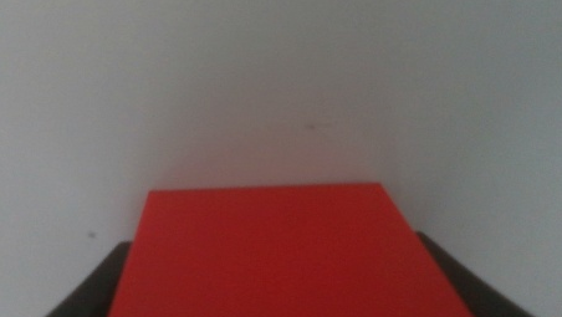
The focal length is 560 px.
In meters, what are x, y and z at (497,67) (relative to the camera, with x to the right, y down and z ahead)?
(0.047, -0.020, 0.123)

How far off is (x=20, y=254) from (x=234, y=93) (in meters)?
0.058

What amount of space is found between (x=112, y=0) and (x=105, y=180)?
38mm

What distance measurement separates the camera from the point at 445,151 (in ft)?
0.418

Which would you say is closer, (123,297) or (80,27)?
(123,297)

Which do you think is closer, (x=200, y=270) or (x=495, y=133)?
(x=200, y=270)

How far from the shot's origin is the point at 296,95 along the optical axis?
0.119 metres

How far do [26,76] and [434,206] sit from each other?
0.093 meters

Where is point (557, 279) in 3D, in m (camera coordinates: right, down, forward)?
(0.067, 0.029, 0.141)

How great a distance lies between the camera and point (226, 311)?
8.7 centimetres

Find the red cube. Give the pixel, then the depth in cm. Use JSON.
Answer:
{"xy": [289, 280], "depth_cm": 9.4}

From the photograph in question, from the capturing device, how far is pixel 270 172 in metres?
0.125

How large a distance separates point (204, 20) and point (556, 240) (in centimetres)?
9.7

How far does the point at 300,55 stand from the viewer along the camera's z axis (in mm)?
117

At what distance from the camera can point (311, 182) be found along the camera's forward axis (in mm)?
127

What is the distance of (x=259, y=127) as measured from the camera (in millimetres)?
121

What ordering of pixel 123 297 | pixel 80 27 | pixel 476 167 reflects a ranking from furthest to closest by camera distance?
pixel 476 167 → pixel 80 27 → pixel 123 297

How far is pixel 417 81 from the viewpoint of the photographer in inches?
4.79
